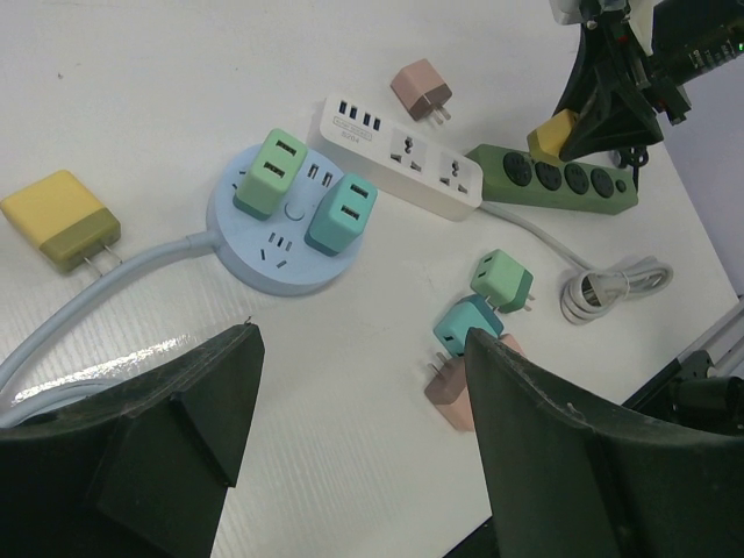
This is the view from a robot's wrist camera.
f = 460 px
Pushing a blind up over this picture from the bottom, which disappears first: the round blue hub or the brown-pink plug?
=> The round blue hub
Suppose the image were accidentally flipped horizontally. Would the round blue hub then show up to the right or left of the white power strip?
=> Right
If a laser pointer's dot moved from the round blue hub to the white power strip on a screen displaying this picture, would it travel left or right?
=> Right
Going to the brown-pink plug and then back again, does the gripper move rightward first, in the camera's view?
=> Yes
